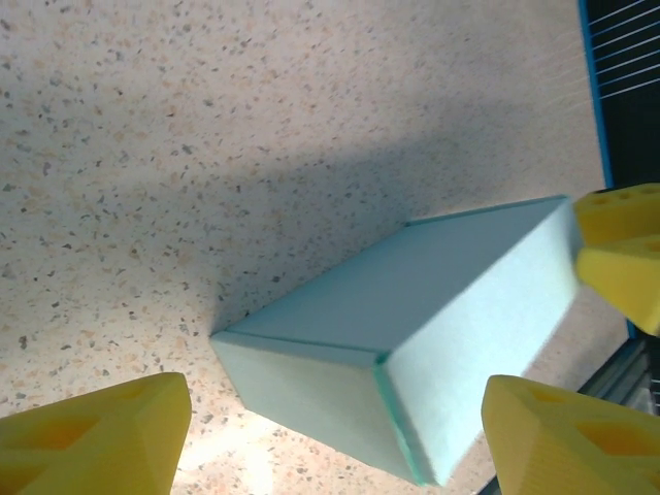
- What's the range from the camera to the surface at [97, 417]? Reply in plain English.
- Measured from the camera, the surface at [97, 417] is 7.0 centimetres away.
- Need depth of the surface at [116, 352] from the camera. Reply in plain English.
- In camera coordinates, the surface at [116, 352] has a depth of 15.5 centimetres.
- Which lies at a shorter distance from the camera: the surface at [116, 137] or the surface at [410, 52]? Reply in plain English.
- Between the surface at [410, 52] and the surface at [116, 137], the nearer to the camera turns out to be the surface at [116, 137].
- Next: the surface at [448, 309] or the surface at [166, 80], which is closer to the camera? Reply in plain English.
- Out of the surface at [448, 309] and the surface at [166, 80], closest to the camera is the surface at [448, 309].
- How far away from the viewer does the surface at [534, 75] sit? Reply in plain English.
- The surface at [534, 75] has a depth from the camera of 43.1 centimetres.
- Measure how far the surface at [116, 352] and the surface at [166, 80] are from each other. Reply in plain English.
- The Euclidean distance from the surface at [116, 352] to the surface at [166, 80] measures 11.7 centimetres.
